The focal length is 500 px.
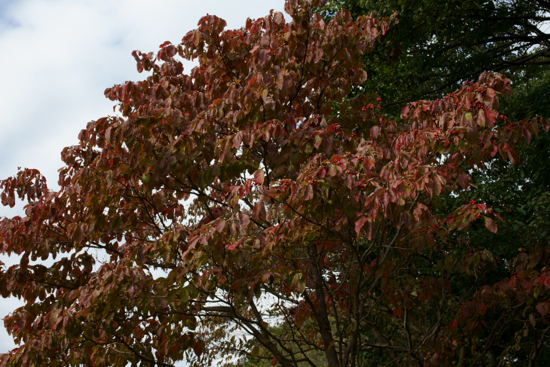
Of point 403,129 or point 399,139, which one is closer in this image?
point 399,139

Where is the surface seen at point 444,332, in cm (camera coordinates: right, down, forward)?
(265, 233, 778)

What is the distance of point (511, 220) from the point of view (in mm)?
6644

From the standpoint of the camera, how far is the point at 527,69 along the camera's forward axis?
9555mm

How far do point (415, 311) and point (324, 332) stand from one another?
4821 mm

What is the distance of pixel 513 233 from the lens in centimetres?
665

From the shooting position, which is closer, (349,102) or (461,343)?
(349,102)

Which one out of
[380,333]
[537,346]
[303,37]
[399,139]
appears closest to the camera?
[399,139]

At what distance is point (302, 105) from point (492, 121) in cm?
205

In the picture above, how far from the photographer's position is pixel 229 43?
5268mm

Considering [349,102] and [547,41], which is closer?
[349,102]

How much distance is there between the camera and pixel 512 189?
312 inches

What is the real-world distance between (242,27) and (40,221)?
9.69ft

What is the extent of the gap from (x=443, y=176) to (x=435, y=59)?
217 inches

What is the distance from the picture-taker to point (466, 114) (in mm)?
3777

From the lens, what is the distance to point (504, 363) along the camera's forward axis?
7846 millimetres

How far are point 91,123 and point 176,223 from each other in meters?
1.34

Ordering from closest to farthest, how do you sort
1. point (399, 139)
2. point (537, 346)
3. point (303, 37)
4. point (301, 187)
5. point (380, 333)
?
point (301, 187) < point (399, 139) < point (303, 37) < point (537, 346) < point (380, 333)

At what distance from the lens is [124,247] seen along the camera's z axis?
521 cm

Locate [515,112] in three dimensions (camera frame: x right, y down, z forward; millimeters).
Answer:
(3863, -1145, 8045)

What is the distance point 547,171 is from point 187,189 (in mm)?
5673

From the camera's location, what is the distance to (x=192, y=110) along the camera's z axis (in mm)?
5066

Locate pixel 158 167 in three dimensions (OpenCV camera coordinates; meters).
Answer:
(-1.03, -0.14, 4.41)
